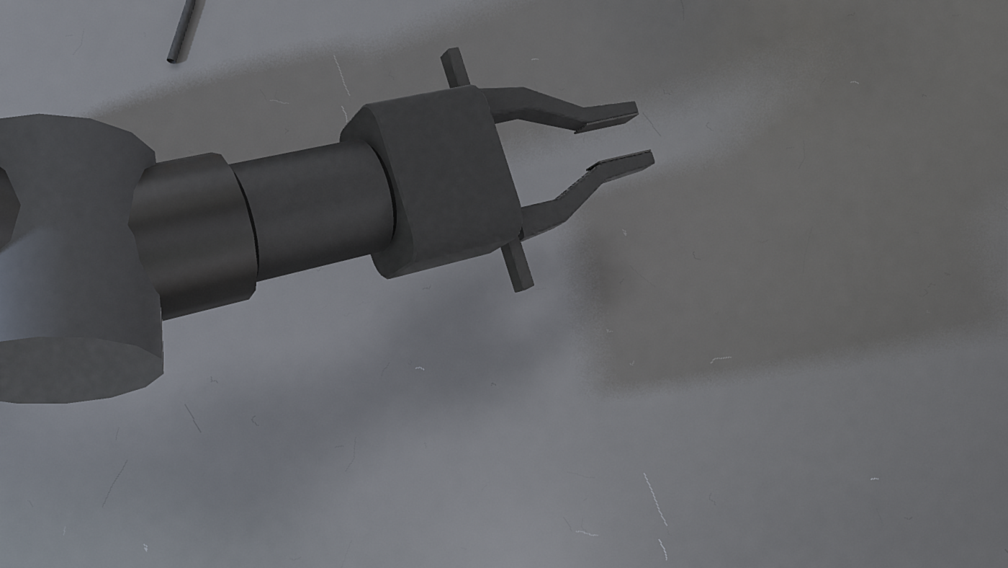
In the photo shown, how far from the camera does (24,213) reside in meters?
0.433

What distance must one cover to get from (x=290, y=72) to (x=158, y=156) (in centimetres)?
8.8

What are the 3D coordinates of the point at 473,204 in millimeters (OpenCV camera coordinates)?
(-13, -33, 515)

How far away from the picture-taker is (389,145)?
50.5 cm

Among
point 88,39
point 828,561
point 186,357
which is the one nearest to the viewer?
point 828,561

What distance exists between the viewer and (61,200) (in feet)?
1.437

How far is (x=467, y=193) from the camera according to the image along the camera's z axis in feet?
1.690

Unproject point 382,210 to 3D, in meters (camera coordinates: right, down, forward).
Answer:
(-0.050, -0.030, 0.504)

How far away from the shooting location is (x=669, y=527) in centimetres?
60.4

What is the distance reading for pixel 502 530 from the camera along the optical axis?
23.78 inches

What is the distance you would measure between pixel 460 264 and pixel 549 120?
11.4 centimetres

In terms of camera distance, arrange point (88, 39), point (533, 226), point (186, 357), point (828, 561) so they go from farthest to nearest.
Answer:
point (88, 39) > point (186, 357) > point (828, 561) > point (533, 226)

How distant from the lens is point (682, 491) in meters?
0.610

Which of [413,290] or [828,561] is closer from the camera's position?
[828,561]

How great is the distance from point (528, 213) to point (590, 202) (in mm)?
127

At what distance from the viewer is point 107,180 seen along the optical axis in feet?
1.481

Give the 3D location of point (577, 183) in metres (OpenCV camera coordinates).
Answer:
(0.034, -0.046, 0.562)

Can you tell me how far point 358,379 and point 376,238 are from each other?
142mm

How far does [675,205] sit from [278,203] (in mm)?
257

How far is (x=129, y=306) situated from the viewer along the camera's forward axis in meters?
0.440

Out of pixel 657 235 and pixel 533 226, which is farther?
pixel 657 235

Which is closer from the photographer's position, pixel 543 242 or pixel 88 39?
pixel 543 242

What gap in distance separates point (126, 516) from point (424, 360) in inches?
6.55
